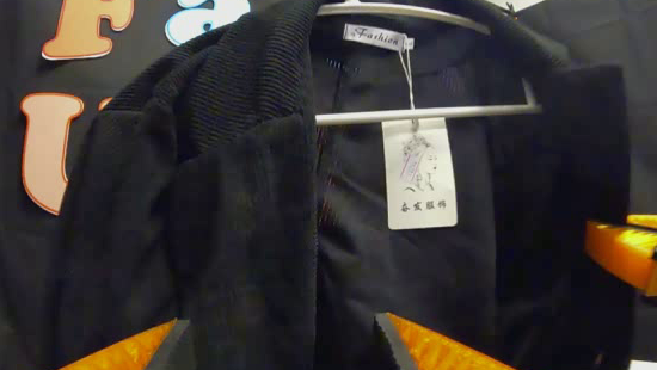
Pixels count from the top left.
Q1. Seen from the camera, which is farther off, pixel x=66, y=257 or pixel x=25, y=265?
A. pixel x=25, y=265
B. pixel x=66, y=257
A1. A.

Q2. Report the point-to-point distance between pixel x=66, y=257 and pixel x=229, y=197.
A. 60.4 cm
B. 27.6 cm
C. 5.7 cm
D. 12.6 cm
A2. D.

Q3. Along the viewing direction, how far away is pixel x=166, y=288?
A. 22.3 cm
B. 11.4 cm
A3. A.

